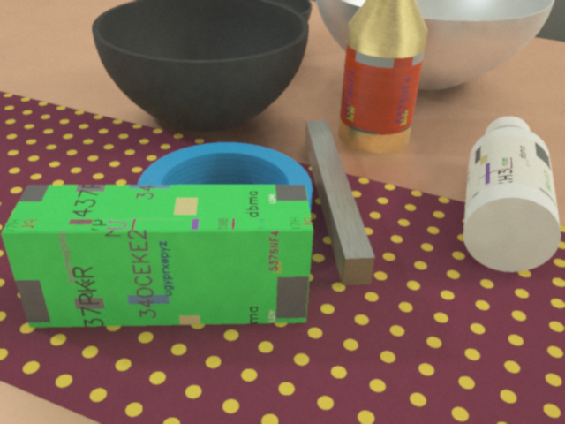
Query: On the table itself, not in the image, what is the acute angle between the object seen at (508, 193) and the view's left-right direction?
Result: 74°
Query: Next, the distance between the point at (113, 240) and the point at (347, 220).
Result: 13.5cm
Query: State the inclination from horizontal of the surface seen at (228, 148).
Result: 2°
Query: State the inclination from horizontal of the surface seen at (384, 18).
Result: 59°
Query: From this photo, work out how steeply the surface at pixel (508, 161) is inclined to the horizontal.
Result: 14°
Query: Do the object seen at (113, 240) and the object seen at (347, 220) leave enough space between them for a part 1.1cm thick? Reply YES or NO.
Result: YES
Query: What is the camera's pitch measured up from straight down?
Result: 55°
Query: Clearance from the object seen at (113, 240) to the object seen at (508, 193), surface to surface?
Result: 9.0cm
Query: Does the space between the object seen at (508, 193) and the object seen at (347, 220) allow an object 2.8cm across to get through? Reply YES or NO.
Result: YES
